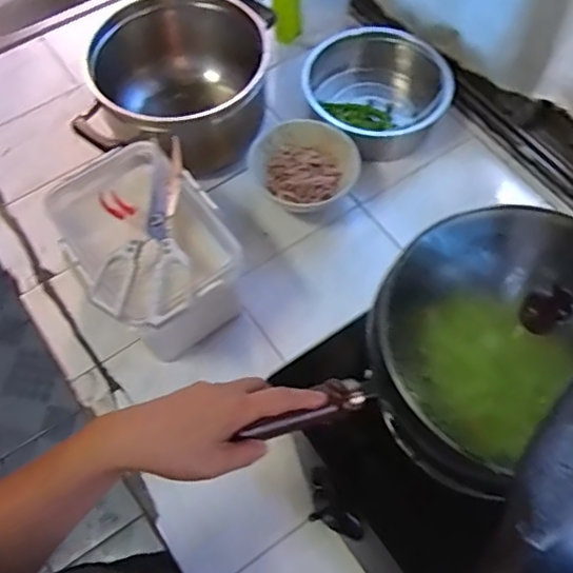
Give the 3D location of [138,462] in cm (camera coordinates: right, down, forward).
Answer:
(-10.0, 12.0, 41.5)

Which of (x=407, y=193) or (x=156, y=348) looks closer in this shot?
(x=156, y=348)

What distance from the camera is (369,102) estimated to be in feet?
3.127

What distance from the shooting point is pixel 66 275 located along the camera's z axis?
2.663 feet

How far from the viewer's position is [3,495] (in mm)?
426

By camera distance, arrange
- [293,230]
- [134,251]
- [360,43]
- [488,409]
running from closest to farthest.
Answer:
1. [488,409]
2. [134,251]
3. [293,230]
4. [360,43]

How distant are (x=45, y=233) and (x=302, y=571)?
1.905 feet

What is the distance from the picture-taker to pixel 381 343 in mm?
553

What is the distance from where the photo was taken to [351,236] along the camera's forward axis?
2.866 feet

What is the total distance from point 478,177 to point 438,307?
34.1 centimetres

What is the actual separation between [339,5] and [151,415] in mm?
753

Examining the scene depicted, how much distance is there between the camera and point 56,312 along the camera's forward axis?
31.61 inches

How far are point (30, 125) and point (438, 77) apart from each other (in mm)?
615

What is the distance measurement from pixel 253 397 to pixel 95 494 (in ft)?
0.421

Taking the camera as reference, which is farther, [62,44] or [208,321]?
[62,44]

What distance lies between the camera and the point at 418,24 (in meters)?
0.897

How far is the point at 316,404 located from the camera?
19.36 inches

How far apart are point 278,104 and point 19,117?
410mm

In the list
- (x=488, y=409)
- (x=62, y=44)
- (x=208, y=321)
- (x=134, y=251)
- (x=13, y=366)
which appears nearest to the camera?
(x=488, y=409)

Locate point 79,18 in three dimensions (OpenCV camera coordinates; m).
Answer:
(-0.353, -0.457, 1.044)

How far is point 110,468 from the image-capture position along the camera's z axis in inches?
16.19

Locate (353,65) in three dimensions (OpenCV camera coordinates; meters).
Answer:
(0.104, -0.343, 0.951)

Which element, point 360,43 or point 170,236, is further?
point 360,43
